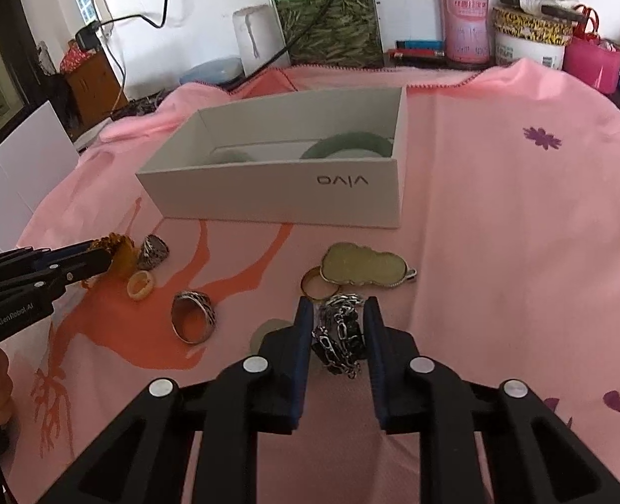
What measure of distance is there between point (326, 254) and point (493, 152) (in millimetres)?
145

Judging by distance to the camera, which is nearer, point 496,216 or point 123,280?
point 496,216

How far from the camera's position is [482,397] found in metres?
0.065

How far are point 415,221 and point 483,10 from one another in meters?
0.312

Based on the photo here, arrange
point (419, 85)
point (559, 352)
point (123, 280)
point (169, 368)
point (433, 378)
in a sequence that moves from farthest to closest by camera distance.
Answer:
point (419, 85)
point (123, 280)
point (169, 368)
point (559, 352)
point (433, 378)

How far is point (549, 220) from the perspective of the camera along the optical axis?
5.45 inches

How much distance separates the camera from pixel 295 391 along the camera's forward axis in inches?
2.84

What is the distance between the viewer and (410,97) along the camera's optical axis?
25.8 centimetres

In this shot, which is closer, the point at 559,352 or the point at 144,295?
the point at 559,352

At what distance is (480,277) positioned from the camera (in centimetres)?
13.3

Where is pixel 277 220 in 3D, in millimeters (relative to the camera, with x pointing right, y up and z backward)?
(-20, 19, -192)

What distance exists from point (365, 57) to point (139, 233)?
0.290m

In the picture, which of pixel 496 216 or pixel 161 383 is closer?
pixel 161 383

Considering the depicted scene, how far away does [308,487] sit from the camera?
9.6 centimetres

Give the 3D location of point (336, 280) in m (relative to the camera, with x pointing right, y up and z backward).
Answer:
(0.013, -0.014, -0.149)

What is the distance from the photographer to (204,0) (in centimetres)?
37.7

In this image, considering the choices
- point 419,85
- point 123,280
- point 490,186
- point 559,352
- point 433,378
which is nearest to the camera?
point 433,378

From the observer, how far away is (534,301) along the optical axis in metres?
0.116

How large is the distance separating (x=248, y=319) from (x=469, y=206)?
0.140 m

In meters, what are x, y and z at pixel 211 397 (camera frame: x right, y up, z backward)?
(-0.024, -0.034, -0.064)

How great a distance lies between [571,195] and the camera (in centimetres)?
14.3

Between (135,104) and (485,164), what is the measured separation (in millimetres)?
720
